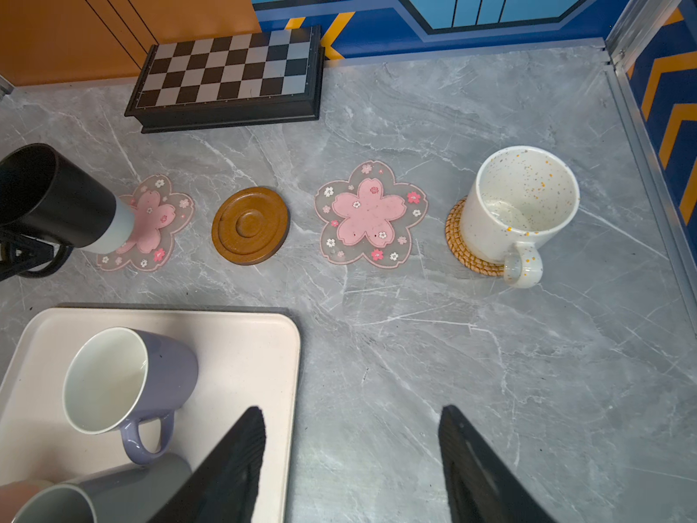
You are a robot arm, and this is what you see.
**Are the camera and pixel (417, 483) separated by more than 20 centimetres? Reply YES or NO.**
YES.

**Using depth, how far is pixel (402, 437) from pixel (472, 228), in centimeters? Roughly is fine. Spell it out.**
Twenty-two centimetres.

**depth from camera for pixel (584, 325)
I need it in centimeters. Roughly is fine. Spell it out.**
Thirty-two centimetres.

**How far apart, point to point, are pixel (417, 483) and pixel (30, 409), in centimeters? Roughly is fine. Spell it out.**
Forty-seven centimetres.

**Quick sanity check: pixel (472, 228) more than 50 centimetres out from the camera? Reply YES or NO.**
NO.

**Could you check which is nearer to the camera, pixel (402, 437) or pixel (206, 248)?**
Pixel (402, 437).

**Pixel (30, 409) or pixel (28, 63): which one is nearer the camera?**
Pixel (30, 409).

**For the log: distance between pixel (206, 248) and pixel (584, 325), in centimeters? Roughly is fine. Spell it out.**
Forty-seven centimetres.

